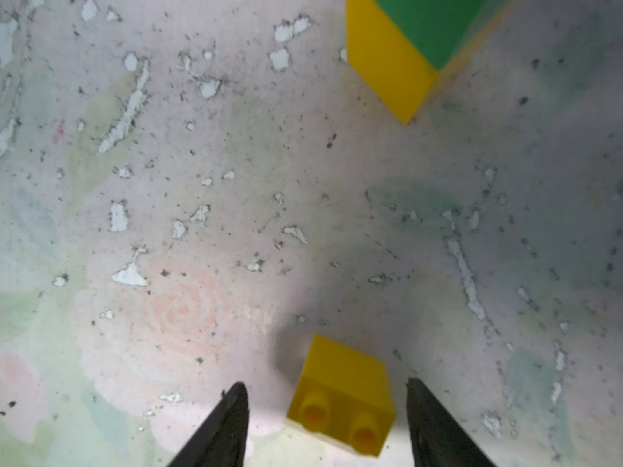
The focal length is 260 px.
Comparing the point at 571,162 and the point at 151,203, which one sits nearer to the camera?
the point at 571,162

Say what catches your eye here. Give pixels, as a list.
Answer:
- yellow corner brick (344, 383)

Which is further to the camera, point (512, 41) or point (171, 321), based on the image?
point (171, 321)

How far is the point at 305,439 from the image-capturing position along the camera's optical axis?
4.41 inches

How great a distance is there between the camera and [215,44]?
0.350 ft

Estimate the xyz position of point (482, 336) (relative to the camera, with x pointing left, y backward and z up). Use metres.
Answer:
(-0.066, -0.098, -0.037)

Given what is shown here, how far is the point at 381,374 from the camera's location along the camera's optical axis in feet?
0.316

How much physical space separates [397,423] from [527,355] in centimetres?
5.6

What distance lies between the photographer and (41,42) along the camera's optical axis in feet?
0.385

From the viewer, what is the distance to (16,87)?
121mm

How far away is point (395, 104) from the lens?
91 mm

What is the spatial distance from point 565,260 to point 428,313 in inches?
2.04

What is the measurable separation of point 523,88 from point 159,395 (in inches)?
7.43

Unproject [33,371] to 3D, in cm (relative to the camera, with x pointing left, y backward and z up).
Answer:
(13.4, -13.0, -6.2)

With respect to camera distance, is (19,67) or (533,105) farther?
(19,67)

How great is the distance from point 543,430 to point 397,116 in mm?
127

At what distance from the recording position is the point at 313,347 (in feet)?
0.326

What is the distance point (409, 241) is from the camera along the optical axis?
10.0 centimetres
